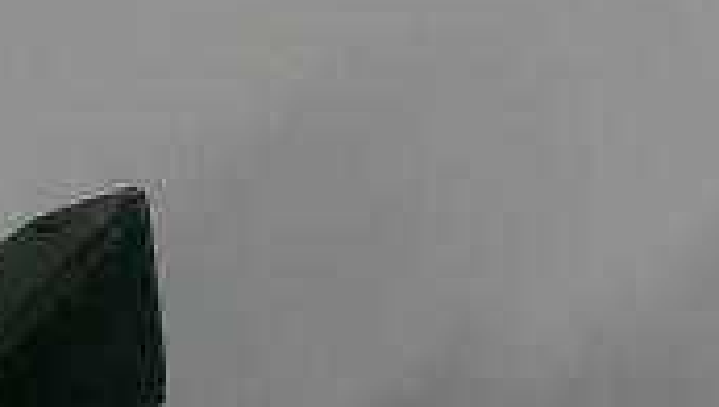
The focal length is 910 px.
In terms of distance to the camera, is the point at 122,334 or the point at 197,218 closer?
the point at 122,334

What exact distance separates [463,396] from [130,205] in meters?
0.061

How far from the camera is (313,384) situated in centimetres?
14.0

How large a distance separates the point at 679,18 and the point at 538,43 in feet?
0.084

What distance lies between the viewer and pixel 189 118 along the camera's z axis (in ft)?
0.568

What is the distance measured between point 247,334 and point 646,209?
0.066 m

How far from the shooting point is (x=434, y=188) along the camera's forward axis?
152 millimetres

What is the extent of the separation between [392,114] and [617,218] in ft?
0.147

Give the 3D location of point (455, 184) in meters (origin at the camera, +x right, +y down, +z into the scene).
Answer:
(0.017, -0.003, 0.151)

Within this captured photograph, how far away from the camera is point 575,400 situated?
12.8 cm

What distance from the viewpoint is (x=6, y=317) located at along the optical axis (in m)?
0.073

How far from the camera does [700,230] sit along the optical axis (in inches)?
5.35

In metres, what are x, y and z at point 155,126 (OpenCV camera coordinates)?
(-0.037, -0.015, 0.174)

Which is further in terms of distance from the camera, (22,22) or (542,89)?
(22,22)

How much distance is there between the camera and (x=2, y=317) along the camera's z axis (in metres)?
0.073

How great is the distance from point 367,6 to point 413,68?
0.063 ft

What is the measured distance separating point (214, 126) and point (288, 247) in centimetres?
3.2

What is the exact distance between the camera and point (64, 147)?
0.177 m

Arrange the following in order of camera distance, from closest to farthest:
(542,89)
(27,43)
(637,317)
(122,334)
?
(122,334), (637,317), (542,89), (27,43)

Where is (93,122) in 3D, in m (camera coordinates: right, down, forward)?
(-0.050, -0.016, 0.178)

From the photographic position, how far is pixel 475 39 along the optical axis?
0.165m

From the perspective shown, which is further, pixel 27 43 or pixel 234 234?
pixel 27 43

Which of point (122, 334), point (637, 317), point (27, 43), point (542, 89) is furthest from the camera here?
point (27, 43)
